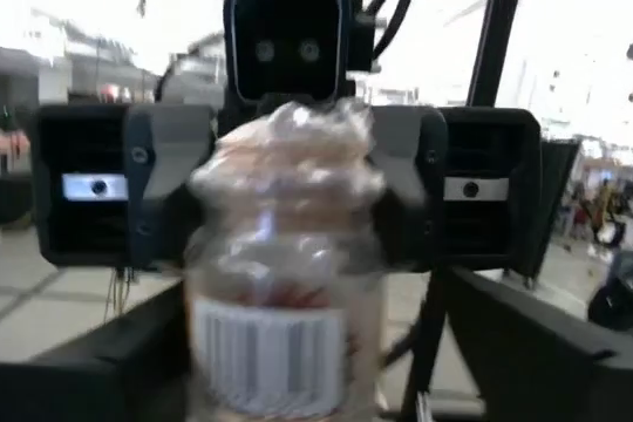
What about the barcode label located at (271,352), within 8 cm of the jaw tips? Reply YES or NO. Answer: YES.
